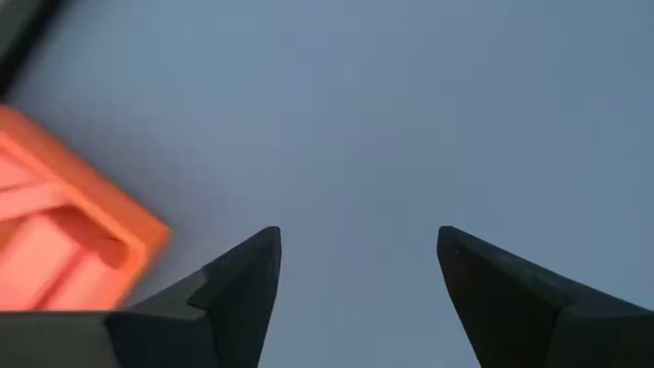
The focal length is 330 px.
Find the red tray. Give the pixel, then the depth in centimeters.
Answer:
(61, 245), 17.8 centimeters

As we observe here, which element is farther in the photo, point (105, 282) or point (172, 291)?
point (105, 282)

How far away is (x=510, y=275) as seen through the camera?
7.0cm

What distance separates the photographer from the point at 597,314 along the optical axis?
0.05 meters

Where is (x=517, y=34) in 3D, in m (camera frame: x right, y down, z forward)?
(0.109, -0.089, 0.190)

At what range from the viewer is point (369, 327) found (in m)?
0.20

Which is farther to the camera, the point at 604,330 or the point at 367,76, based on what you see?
the point at 367,76

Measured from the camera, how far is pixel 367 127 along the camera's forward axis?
0.650 feet

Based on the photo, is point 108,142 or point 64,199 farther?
point 108,142

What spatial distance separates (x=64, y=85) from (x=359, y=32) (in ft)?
0.61

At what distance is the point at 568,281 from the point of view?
0.07 meters

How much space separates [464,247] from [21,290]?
0.23m

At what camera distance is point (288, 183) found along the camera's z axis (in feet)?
0.66

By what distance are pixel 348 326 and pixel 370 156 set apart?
10.6 centimetres

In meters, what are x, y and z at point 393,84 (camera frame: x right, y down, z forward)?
(0.038, -0.061, 0.196)

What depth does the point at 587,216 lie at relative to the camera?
0.19 m

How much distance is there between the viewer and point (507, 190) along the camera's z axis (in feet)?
0.64

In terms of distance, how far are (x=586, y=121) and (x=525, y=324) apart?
180mm
